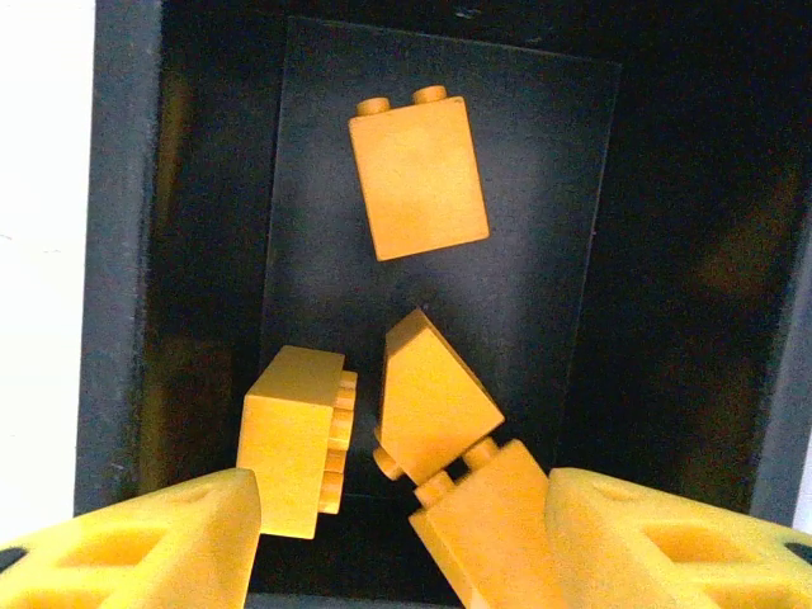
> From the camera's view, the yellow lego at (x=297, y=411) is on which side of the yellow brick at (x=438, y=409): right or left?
Left.
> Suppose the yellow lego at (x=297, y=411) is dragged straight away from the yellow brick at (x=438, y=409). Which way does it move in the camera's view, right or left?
Left.
